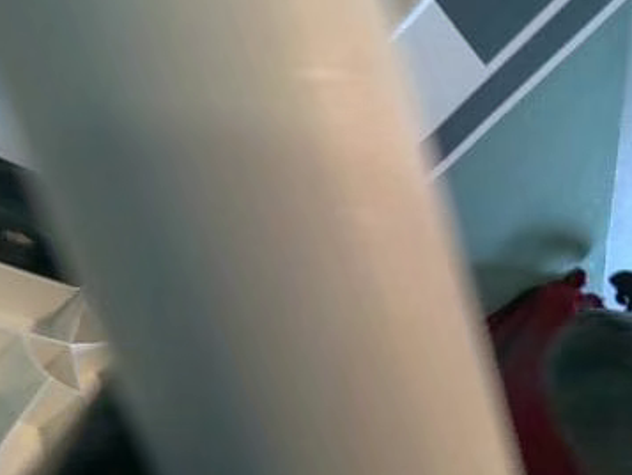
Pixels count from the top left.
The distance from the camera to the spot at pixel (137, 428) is 6.4 centimetres.
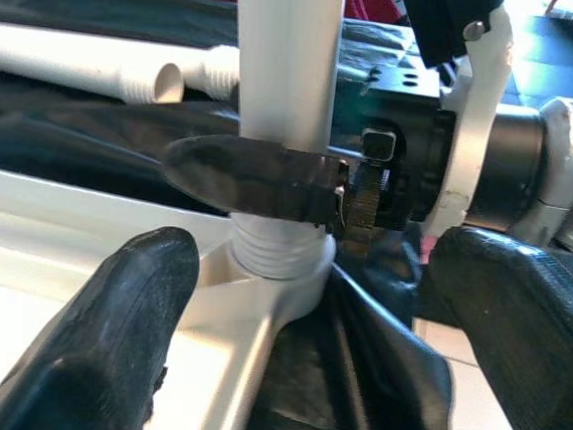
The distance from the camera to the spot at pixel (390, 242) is 26.0 centimetres.
